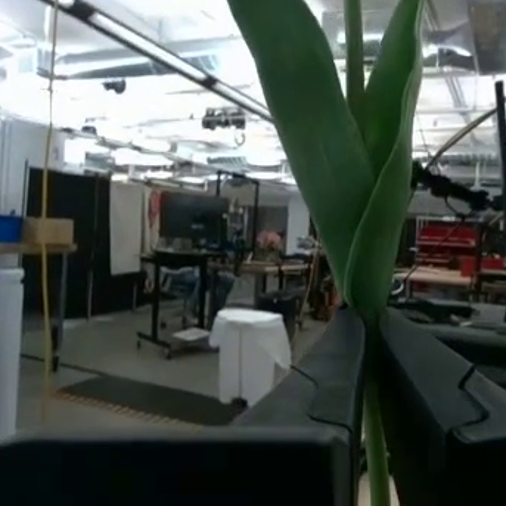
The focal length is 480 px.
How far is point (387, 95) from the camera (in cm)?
10.8
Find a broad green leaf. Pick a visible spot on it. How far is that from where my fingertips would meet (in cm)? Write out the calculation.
Where the fingertips would meet: pixel (370, 328), depth ≈ 11.0 cm
Broad green leaf: pixel (319, 134), depth ≈ 10.2 cm
Ahead = object depth - fingertip depth = 10.2 - 11.0 = -0.8 cm
Right of the fingertips ≈ -1.2 cm
Down from the fingertips ≈ -4.3 cm
Total distance = √(ahead² + right² + down²) = √((-0.8)² + (-1.2)² + (-4.3)²) = 4.5 cm
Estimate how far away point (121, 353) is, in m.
4.14
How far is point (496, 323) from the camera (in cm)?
106.8
